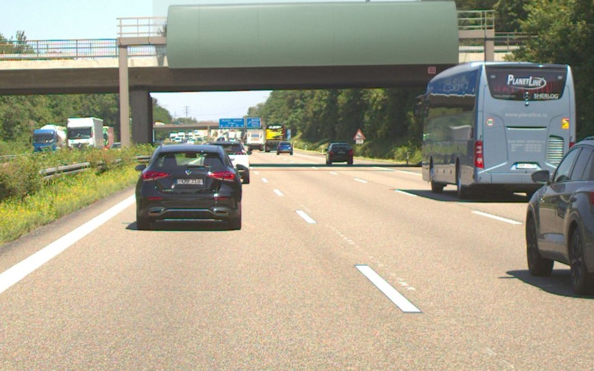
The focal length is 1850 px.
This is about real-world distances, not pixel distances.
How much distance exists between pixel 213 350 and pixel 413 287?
242 inches

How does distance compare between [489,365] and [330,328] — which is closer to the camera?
[489,365]

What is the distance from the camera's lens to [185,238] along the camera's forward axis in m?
28.4

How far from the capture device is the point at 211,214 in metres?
29.0

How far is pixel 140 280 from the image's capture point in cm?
1981

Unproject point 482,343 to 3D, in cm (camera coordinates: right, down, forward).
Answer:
(141, 119, 1413)

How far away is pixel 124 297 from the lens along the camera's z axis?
17.9 meters

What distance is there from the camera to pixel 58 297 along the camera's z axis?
58.6 feet

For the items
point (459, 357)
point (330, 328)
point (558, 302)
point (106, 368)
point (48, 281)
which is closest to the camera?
point (106, 368)

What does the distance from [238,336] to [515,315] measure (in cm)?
316

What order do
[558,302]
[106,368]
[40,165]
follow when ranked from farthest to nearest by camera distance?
[40,165] → [558,302] → [106,368]

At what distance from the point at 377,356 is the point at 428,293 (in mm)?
5372

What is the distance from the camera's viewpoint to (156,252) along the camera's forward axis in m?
25.3

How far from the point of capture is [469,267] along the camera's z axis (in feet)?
74.0

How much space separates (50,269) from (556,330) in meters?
8.10

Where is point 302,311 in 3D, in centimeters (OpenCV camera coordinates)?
(5, 112, 1655)

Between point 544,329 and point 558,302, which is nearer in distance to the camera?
point 544,329

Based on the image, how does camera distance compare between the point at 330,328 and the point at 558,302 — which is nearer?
the point at 330,328

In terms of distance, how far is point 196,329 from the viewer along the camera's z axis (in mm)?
14958

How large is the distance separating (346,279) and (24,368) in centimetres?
813

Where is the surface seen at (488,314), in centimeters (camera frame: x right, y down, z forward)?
(170, 114, 1650)

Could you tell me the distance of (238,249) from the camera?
2588 centimetres

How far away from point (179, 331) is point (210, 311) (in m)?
1.78
